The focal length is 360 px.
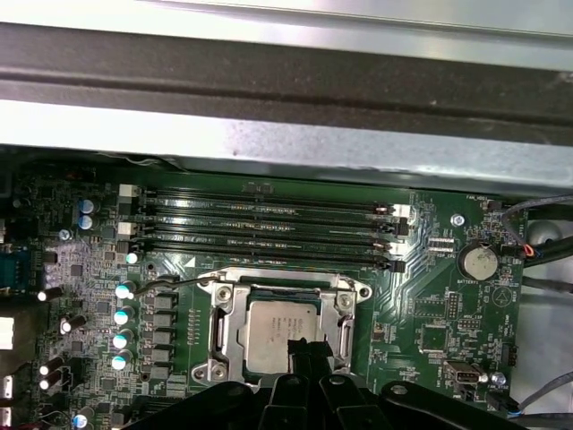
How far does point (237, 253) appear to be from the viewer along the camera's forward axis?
20.6 centimetres

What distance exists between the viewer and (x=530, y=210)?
225mm

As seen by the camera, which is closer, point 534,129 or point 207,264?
point 534,129

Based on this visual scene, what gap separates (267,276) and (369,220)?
6.7 cm

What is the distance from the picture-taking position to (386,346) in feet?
0.695

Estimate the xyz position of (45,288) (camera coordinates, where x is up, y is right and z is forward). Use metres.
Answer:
(-0.040, -0.141, 0.205)

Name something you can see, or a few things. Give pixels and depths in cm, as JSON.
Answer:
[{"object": "locking lever", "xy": [169, 285], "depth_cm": 20.3}]

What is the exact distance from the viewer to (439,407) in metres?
0.097

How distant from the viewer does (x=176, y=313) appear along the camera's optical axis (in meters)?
0.207

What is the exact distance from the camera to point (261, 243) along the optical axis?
206 mm

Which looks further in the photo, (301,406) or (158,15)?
(158,15)

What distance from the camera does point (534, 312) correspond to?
0.752ft

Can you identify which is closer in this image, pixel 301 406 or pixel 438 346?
pixel 301 406

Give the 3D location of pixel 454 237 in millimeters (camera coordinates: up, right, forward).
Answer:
(-11, 100, 210)

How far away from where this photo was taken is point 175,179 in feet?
0.669

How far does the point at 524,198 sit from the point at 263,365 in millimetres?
179

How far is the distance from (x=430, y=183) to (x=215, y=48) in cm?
17.1

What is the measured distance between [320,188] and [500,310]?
133mm
